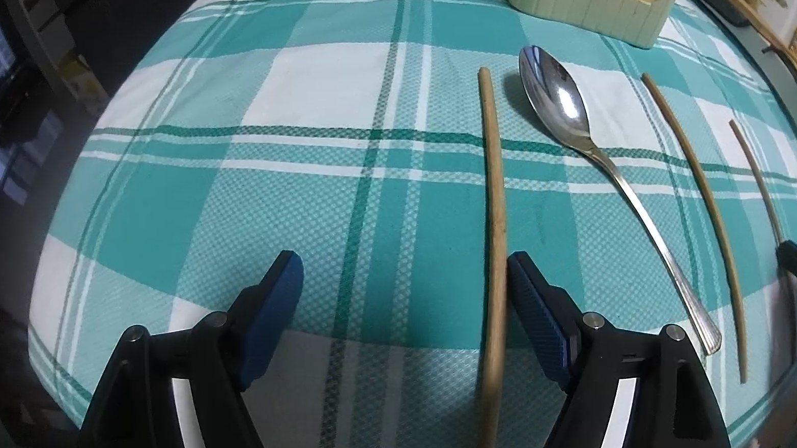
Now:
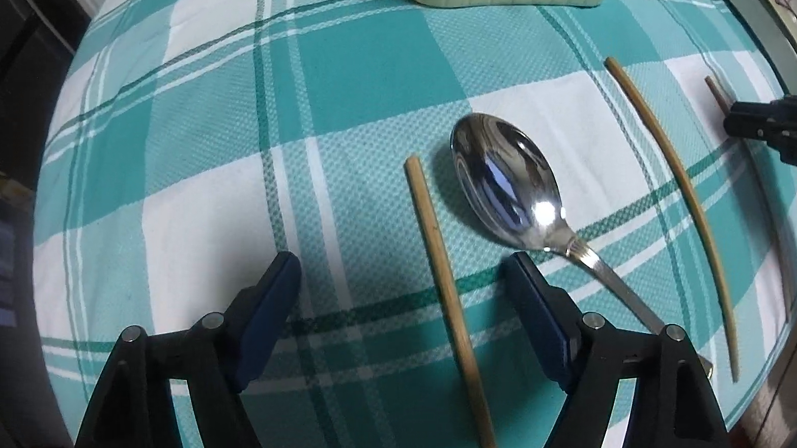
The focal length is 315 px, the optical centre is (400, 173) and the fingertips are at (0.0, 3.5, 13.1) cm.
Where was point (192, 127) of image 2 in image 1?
[340, 23]
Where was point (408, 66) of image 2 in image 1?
[501, 34]
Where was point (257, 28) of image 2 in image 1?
out of view
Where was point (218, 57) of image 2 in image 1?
out of view
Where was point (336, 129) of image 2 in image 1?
[446, 47]
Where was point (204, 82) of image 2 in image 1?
[354, 6]
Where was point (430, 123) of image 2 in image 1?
[508, 61]
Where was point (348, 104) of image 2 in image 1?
[457, 39]
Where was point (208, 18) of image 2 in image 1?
out of view
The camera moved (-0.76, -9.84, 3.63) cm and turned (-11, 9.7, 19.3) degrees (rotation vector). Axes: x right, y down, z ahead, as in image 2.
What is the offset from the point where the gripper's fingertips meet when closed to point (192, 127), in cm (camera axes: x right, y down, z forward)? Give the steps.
In image 1: (340, 23)
Lens distortion: too large to triangulate
Depth ≈ 14.1 cm
Right of the camera ≈ -11.2 cm
Down from the camera ≈ -2.5 cm
Offset = (right, down, depth) - fingertips = (-11.2, -2.5, 14.1) - (0.0, 3.5, 13.1) = (-11.2, -6.0, 1.0) cm
Between the fingers? no
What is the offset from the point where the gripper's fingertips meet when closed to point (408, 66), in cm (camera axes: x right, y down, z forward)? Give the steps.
In image 1: (501, 34)
Lens distortion: too large to triangulate
Depth ≈ 15.0 cm
Right of the camera ≈ 0.4 cm
Down from the camera ≈ -5.3 cm
Offset = (right, down, depth) - fingertips = (0.4, -5.3, 15.0) - (0.0, 3.5, 13.1) = (0.4, -8.8, 1.9) cm
Between the fingers? no
